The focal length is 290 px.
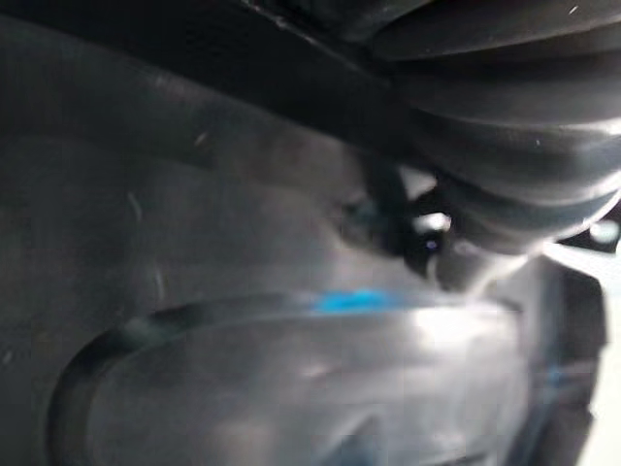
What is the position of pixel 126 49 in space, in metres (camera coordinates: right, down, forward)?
(-0.044, -0.044, 0.067)

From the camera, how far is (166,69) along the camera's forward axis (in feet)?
0.24

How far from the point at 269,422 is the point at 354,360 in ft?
0.10

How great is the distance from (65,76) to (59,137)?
13mm

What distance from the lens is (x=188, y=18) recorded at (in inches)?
2.53

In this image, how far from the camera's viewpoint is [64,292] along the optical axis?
0.215 ft

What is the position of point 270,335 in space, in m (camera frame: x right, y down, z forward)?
(-0.014, 0.026, 0.082)

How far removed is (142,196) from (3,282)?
0.03m

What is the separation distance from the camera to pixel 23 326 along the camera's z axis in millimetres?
60

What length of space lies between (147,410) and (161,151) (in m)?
0.06

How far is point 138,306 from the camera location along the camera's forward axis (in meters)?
0.07

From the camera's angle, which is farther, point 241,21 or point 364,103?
point 364,103

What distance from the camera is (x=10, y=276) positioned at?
0.06 metres

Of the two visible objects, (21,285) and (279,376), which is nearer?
(21,285)

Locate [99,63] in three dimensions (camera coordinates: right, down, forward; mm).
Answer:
(-49, -40, 65)

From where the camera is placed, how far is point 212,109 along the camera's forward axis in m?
0.08

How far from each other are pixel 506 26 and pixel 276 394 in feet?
0.29

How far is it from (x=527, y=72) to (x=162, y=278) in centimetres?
8.6

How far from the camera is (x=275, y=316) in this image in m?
0.08

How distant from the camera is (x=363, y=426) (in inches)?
3.65
